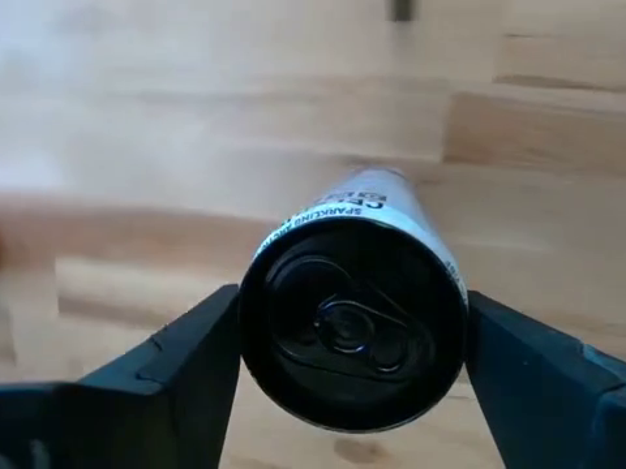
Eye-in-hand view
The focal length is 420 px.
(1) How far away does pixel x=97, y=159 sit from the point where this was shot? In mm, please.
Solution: about 258 mm
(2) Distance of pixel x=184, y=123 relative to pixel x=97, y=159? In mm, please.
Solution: about 62 mm
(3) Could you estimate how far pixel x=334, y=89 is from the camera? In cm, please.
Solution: about 22.7 cm
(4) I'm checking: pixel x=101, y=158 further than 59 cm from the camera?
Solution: no
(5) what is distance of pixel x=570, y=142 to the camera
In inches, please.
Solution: about 8.4 in
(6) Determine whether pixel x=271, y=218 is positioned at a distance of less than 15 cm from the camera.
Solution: no
